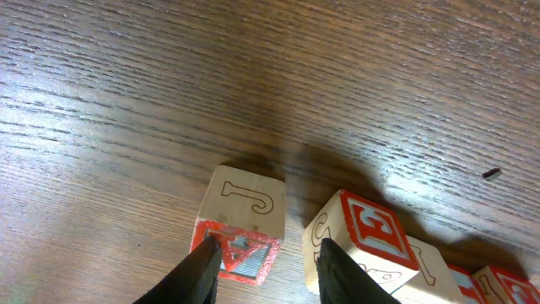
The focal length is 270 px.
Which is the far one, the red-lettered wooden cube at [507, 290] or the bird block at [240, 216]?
the red-lettered wooden cube
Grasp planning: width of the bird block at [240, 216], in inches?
about 1.2 in
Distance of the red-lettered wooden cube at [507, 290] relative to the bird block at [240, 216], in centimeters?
about 12.8 cm
